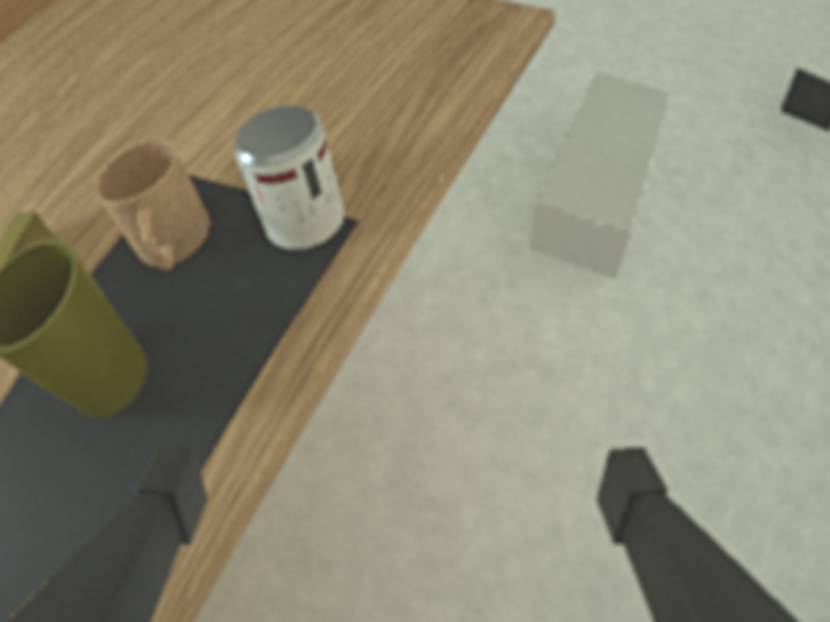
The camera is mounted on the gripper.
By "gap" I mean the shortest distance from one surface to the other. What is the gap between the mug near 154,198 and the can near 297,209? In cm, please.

approximately 6.2 centimeters

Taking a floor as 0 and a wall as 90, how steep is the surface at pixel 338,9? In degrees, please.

approximately 0°

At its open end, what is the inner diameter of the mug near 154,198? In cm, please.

approximately 7.7 centimeters

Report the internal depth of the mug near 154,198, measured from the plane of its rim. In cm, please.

approximately 8.3 centimeters

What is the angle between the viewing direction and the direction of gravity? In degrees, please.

approximately 34°

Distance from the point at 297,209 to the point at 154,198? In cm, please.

approximately 12.6 centimeters

